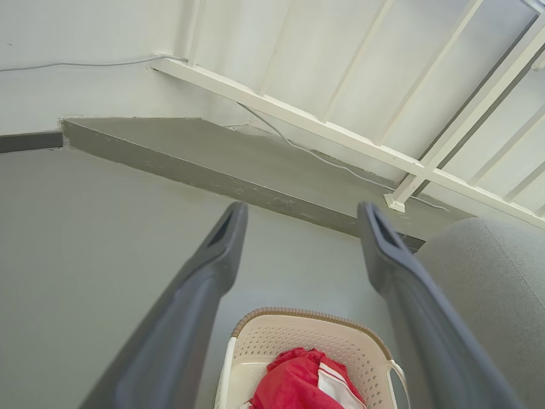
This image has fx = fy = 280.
In this image, the depth of pixel 304,381 is roughly 17.3 inches.
In this image, the depth of pixel 135,264 is roughly 22.4 inches.
In this image, the depth of pixel 317,240 is roughly 32.0 inches.
In this image, the depth of pixel 351,32 is roughly 31.9 inches.
In this image, the depth of pixel 110,124 is roughly 28.5 inches.
In this image, the depth of pixel 87,303 is roughly 19.3 inches.
The actual distance between pixel 317,240 and pixel 110,124 is close to 24.9 inches.
